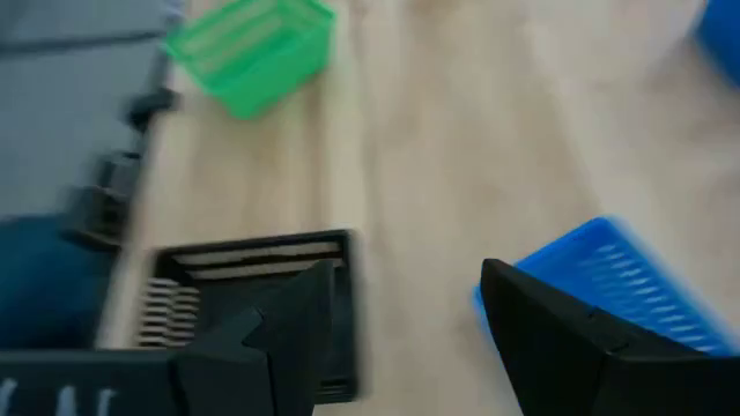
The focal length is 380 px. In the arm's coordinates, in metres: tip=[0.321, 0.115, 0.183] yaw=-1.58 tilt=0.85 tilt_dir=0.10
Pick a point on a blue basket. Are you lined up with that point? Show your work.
Blue basket: pixel (592, 264)
Where the gripper would land if it went straight down: (419, 355)
Gap right in the image ≈ 0.131 m
Gap up in the image ≈ 0.060 m
Image right, in the arm's axes = (cos(yaw), sin(yaw)) = (cos(-1.58), sin(-1.58)) = (-0.009, -1.000)
Image up, in the arm's axes = (-sin(yaw), cos(yaw)) = (1.000, -0.009)
Move = gap right * image right + gap up * image up = 0.131 * (-0.009, -1.000) + 0.060 * (1.000, -0.009) = (0.059, -0.132) m
New position = tip + move = (0.321, 0.115) + (0.059, -0.132) = (0.380, -0.017) m
Length of the move = sqrt(0.059^2 + (-0.132)^2) = 0.145 m
Lined up (within 0.02 m)? 0.145 >= 0.02, so no
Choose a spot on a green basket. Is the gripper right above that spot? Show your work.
Green basket: pixel (250, 50)
Where the gripper would land if it went straight down: (419, 355)
Gap right in the image ≈ -0.180 m
Gap up in the image ≈ 0.335 m
Image right, in the arm's axes = (cos(yaw), sin(yaw)) = (cos(-1.58), sin(-1.58)) = (-0.009, -1.000)
Image up, in the arm's axes = (-sin(yaw), cos(yaw)) = (1.000, -0.009)
Move = gap right * image right + gap up * image up = -0.180 * (-0.009, -1.000) + 0.335 * (1.000, -0.009) = (0.337, 0.177) m
New position = tip + move = (0.321, 0.115) + (0.337, 0.177) = (0.658, 0.292) m
Length of the move = sqrt(0.337^2 + 0.177^2) = 0.381 m
Lined up (within 0.02 m)? 0.381 >= 0.02, so no
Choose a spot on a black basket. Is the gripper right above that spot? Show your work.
Black basket: pixel (212, 277)
Where the gripper would land if it went straight down: (419, 355)
Gap right in the image ≈ -0.167 m
Gap up in the image ≈ 0.059 m
Image right, in the arm's axes = (cos(yaw), sin(yaw)) = (cos(-1.58), sin(-1.58)) = (-0.009, -1.000)
Image up, in the arm's axes = (-sin(yaw), cos(yaw)) = (1.000, -0.009)
Move = gap right * image right + gap up * image up = -0.167 * (-0.009, -1.000) + 0.059 * (1.000, -0.009) = (0.061, 0.166) m
New position = tip + move = (0.321, 0.115) + (0.061, 0.166) = (0.382, 0.281) m
Length of the move = sqrt(0.061^2 + 0.166^2) = 0.177 m
Lined up (within 0.02 m)? 0.177 >= 0.02, so no
